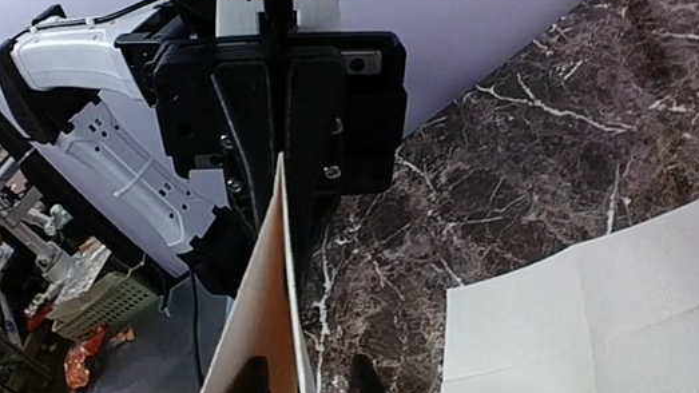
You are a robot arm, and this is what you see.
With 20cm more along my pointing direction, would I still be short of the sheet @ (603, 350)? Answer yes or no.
no
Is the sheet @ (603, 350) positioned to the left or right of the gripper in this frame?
right
